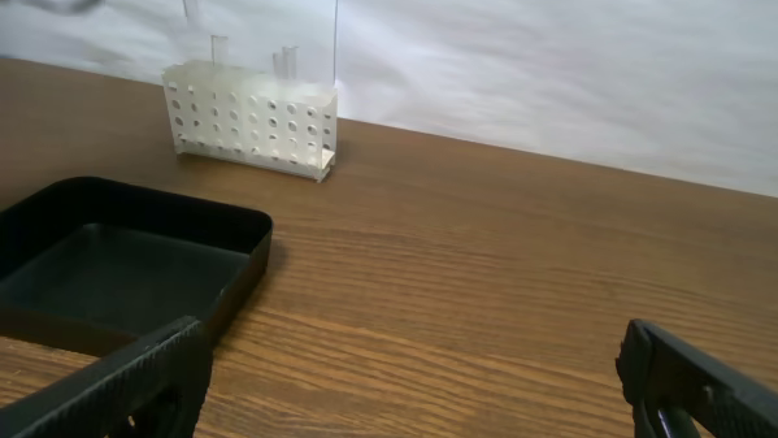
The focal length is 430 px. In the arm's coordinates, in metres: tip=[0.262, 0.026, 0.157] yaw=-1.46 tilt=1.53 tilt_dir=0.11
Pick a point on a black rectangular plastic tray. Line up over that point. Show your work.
Black rectangular plastic tray: at (127, 256)
Going straight down, the gripper lands: below the image
Gap right in the image ≈ -0.220 m
Gap up in the image ≈ 0.205 m
Image right, in the arm's axes = (cos(yaw), sin(yaw)) = (cos(-1.46), sin(-1.46)) = (0.111, -0.994)
Image up, in the arm's axes = (-sin(yaw), cos(yaw)) = (0.994, 0.111)
Move = gap right × image right + gap up × image up = -0.220 × (0.111, -0.994) + 0.205 × (0.994, 0.111) = (0.179, 0.241) m
New position = tip + move = (0.262, 0.026) + (0.179, 0.241) = (0.441, 0.267) m
Length of the move = √(0.179² + 0.241²) = 0.300 m
Lined up before moving (within 0.02 m)? 0.300 ≥ 0.02, so no
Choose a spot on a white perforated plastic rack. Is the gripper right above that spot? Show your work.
White perforated plastic rack: at (252, 117)
Going straight down, the gripper lands: below the image
Gap right in the image ≈ -0.172 m
Gap up in the image ≈ 0.376 m
Image right, in the arm's axes = (cos(yaw), sin(yaw)) = (cos(-1.46), sin(-1.46)) = (0.111, -0.994)
Image up, in the arm's axes = (-sin(yaw), cos(yaw)) = (0.994, 0.111)
Move = gap right × image right + gap up × image up = -0.172 × (0.111, -0.994) + 0.376 × (0.994, 0.111) = (0.355, 0.213) m
New position = tip + move = (0.262, 0.026) + (0.355, 0.213) = (0.617, 0.239) m
Length of the move = √(0.355² + 0.213²) = 0.414 m
Lined up (within 0.02 m)? 0.414 ≥ 0.02, so no
